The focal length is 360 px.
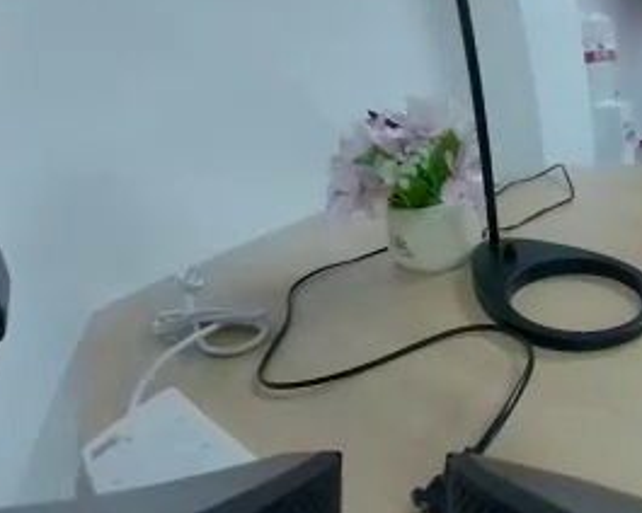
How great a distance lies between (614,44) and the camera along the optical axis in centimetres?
135.3

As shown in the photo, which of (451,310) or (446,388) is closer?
(446,388)

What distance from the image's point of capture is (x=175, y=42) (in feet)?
2.37

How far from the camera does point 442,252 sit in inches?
15.73

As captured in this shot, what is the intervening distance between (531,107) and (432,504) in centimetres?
124.2

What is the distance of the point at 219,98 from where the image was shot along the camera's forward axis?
79.1 centimetres

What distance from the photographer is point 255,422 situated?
26.6cm

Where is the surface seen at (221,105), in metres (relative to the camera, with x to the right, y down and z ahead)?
(-0.226, -0.335, 0.795)

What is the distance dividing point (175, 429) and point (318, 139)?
31.87 inches

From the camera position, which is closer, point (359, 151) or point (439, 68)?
point (359, 151)

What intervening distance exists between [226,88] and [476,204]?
2.129 feet

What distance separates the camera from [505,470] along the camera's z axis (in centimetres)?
8.1

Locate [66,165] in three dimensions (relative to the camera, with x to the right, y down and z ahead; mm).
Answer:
(-500, -178, 662)

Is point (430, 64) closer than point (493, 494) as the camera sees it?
No

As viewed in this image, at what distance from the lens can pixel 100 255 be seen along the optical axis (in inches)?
28.28

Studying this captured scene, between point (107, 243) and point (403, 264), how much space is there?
1.993ft

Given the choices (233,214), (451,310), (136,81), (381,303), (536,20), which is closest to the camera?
(451,310)

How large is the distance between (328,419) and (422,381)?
0.07 meters

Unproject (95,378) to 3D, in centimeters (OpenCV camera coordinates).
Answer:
(-28.0, 14.4, 41.5)

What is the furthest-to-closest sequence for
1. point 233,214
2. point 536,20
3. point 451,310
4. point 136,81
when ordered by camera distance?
point 536,20, point 233,214, point 136,81, point 451,310

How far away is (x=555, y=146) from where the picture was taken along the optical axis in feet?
3.67

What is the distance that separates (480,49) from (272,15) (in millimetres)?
699

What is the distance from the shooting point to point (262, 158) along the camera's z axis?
34.00 inches
